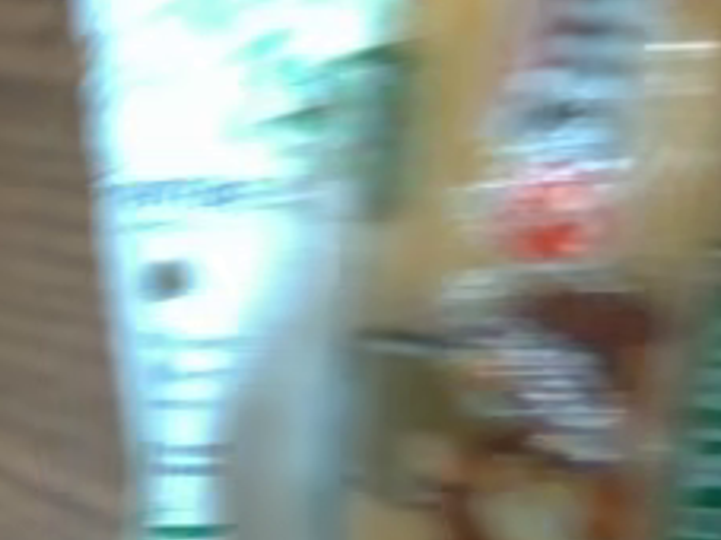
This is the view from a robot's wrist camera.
Give me the direct distance from the spot at pixel 312,455 to the spot at pixel 150,11. In inches, please.
Answer: 3.7 in
Which is further off, the spot at pixel 214,217 or the spot at pixel 90,220?
Answer: The spot at pixel 90,220
The spot at pixel 252,331 from the spot at pixel 214,217, distance? In inches, please.
Answer: 0.9 in
dist the spot at pixel 214,262 to the spot at pixel 443,322? In inches, please.
Answer: 1.8 in
Work out how far the spot at pixel 214,262 is from the camera's viewpoint. In inches, please.
Answer: 7.7 in
How far does the camera sit from the spot at pixel 252,331? In inches, please.
Answer: 7.7 in
Taking 13 in as the threshold, is the spot at pixel 150,11 beyond it from the camera? Yes or no?
Answer: No
